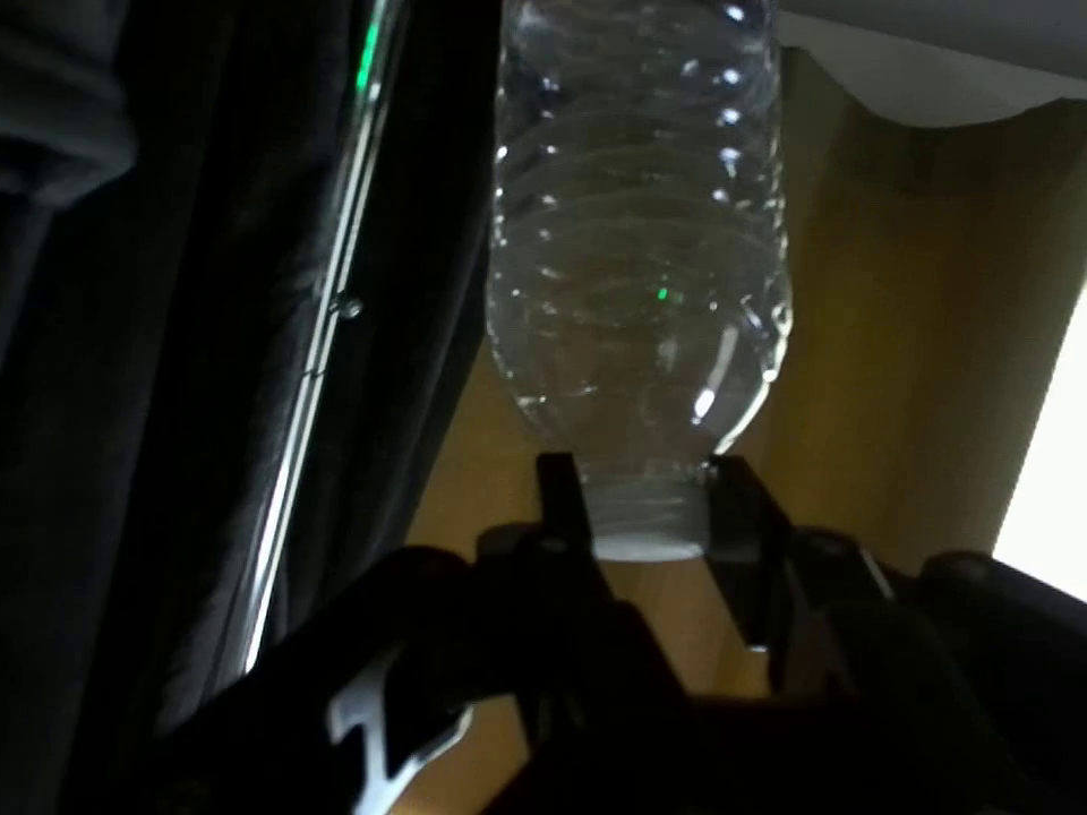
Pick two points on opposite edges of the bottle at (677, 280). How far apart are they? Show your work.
Actual span ≈ 5.8 cm
Edges: (488, 280), (787, 280)
Span in pixels = 787 - 488 = 299 px
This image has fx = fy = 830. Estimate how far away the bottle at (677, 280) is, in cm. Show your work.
Distance = focal length × actual span / span in pixels = 830 × 5.8 / 299 = 16.1 cm
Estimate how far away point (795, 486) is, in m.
0.938
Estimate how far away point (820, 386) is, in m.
0.937
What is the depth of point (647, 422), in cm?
15.7
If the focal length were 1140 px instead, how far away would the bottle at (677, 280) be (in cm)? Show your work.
Distance = focal length × actual span / span in pixels = 1140 × 5.8 / 299 = 22.1 cm
